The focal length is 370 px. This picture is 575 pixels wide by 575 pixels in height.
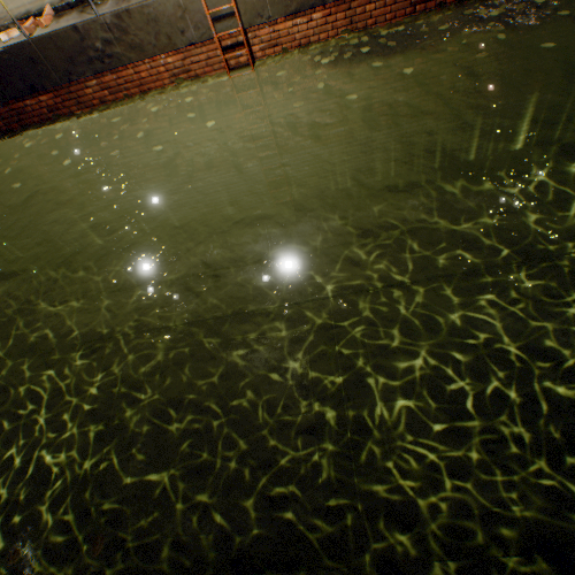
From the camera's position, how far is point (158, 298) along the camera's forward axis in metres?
9.28

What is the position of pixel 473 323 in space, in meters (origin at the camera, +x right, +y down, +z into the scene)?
(3.74, 0.75, 7.28)

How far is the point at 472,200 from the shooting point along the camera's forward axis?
8334 mm

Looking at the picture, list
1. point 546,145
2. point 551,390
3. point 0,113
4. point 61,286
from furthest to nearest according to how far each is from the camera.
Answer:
1. point 61,286
2. point 546,145
3. point 0,113
4. point 551,390

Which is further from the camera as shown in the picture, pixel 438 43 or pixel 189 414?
pixel 189 414

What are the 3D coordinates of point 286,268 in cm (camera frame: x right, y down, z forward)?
(0, -41, 880)

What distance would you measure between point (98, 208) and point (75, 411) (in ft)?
15.5

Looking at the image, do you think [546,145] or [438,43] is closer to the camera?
[438,43]

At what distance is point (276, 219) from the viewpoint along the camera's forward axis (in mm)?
9157

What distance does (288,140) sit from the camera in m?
7.85

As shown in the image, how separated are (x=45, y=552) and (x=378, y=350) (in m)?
7.36

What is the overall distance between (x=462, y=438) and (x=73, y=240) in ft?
33.0

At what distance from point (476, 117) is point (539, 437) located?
6.19m

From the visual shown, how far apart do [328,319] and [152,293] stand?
4.54 m

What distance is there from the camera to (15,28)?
6835mm

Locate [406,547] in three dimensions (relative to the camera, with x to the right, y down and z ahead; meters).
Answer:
(1.82, 3.98, 5.27)

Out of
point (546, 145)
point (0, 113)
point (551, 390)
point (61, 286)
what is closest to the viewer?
point (551, 390)

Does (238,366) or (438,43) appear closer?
(438,43)

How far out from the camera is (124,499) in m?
6.79

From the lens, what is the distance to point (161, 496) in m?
6.77

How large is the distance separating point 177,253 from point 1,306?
5.24 m

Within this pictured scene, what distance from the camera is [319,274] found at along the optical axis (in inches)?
337

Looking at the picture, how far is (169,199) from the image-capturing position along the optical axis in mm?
8869
